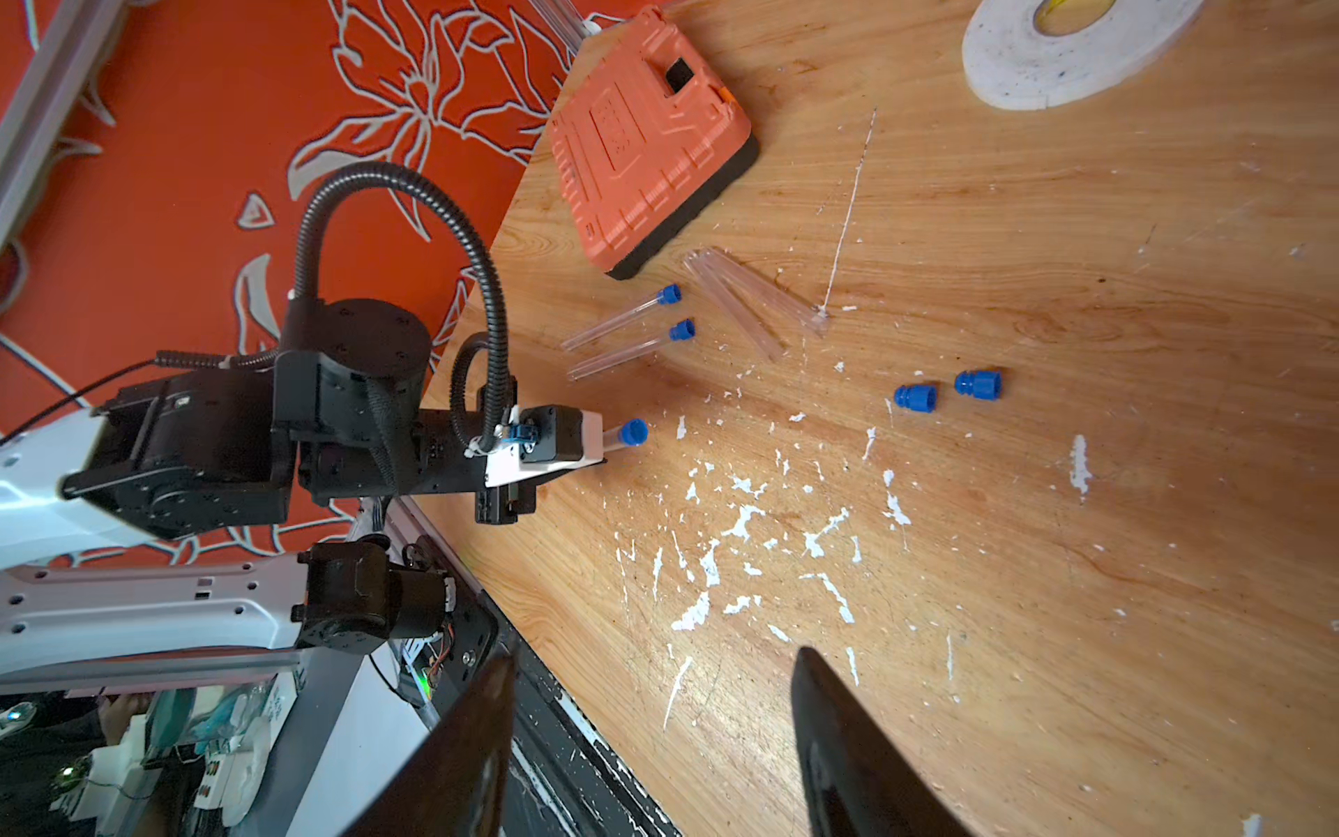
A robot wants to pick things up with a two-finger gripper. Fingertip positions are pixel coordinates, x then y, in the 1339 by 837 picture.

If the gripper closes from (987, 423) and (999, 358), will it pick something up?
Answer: Yes

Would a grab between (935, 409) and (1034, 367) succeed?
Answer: No

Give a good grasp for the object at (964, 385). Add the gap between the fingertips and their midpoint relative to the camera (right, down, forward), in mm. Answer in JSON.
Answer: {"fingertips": [[968, 419], [989, 356]], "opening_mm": 38, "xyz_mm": [192, -11, 278]}

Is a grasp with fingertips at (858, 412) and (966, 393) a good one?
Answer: No

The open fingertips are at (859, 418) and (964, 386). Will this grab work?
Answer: No

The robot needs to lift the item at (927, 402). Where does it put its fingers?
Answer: [[914, 375], [916, 432]]

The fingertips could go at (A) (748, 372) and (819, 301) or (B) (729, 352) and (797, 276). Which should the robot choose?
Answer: B

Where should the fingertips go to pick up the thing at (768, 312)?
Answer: [[714, 322], [766, 271]]

